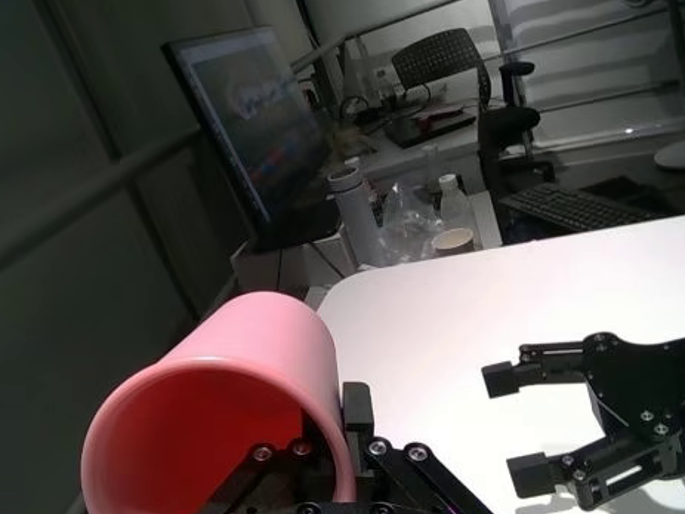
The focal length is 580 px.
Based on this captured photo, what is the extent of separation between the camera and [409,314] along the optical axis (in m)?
0.690

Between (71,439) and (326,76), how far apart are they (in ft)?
7.825

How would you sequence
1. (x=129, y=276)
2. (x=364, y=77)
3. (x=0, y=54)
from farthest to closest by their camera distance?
(x=364, y=77), (x=129, y=276), (x=0, y=54)

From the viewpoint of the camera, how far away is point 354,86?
3292 millimetres

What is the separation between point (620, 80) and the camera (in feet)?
9.548

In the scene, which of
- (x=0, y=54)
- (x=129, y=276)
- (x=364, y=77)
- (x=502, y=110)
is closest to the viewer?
(x=0, y=54)

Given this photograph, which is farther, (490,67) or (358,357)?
(490,67)

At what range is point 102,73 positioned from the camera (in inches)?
51.59

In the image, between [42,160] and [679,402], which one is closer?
[679,402]

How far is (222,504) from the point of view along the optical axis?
0.128m

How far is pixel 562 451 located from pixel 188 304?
1.150 metres

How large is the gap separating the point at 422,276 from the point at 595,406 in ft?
1.538

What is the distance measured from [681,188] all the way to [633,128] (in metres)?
0.592

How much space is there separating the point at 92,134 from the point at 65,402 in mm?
582

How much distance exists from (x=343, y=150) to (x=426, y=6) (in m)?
1.615

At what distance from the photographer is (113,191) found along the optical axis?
0.952 metres

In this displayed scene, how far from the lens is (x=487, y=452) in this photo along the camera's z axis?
45.9 centimetres

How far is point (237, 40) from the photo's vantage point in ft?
4.124

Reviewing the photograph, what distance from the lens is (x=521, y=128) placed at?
9.201 feet

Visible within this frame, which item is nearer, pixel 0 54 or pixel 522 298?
pixel 522 298

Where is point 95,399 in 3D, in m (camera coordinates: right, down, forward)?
(-0.469, 0.270, 1.076)

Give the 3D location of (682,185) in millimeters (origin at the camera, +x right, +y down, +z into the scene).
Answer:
(1453, -306, 2553)

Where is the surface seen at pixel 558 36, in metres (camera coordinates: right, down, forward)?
(1.065, -1.090, 2.886)
